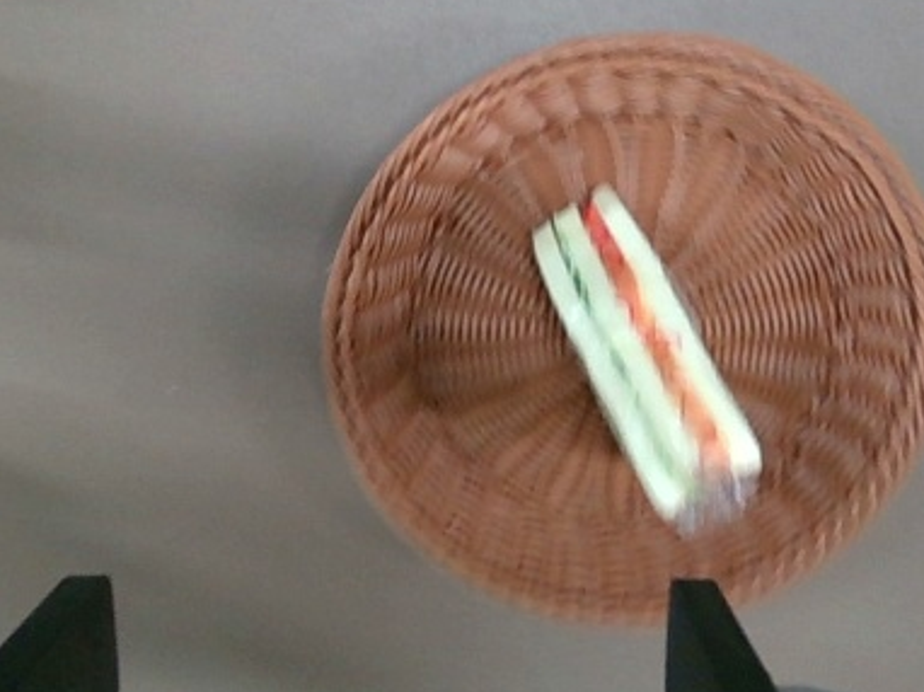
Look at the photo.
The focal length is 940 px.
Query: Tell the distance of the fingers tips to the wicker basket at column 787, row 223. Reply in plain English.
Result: Straight-line range from the fingertips to the wicker basket at column 787, row 223: 361 mm.
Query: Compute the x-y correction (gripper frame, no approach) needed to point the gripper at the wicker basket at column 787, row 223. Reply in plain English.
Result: Aligning the claw with the wicker basket at column 787, row 223 in the end effector's frame takes 173 mm to the right and 34 mm up.
